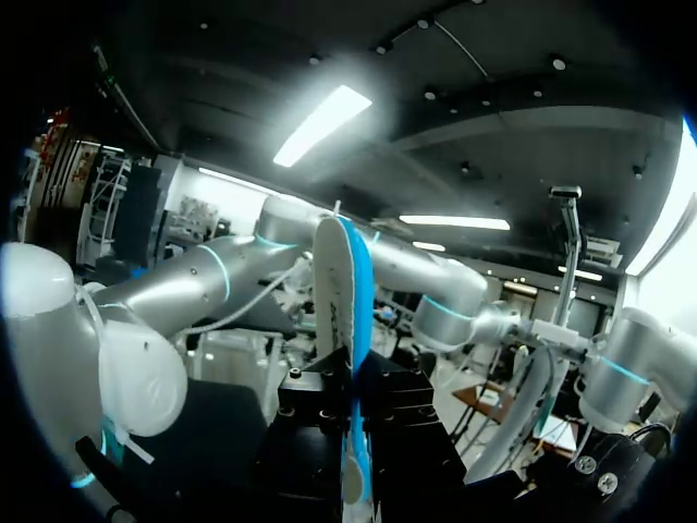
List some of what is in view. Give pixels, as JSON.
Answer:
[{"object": "insole", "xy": [346, 316]}]

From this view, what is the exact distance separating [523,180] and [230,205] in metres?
5.285

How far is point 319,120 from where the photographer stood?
1.929m

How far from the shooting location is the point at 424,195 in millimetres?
3885

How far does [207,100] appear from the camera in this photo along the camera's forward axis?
7.687 feet

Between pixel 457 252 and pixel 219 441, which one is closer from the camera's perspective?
pixel 219 441

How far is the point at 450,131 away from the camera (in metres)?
1.856

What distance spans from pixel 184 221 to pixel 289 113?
3.096 m

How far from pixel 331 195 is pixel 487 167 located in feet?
10.881

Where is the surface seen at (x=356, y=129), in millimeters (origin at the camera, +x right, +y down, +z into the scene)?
(22, -1842, 2661)

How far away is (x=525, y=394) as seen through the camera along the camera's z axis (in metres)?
0.466

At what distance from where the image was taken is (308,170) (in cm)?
421.8

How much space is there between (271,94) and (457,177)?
9.338 ft

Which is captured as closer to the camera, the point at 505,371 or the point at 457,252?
the point at 505,371

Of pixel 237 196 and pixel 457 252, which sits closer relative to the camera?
pixel 237 196

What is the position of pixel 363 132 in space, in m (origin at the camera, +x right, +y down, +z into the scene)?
(0.109, -1.809, 2.695)

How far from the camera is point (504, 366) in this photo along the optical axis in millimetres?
2945

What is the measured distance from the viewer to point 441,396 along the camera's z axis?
234.2cm
